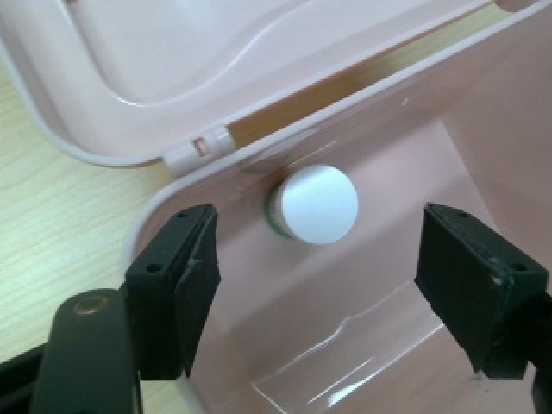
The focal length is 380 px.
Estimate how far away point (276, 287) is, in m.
0.23
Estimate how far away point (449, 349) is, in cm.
25.3
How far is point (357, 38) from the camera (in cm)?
13.9
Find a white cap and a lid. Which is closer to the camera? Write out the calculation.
White cap: at (316, 202), depth ≈ 18.6 cm
Lid: at (138, 73), depth ≈ 13.5 cm
Comparison: 13.5 < 18.6
Closer: lid
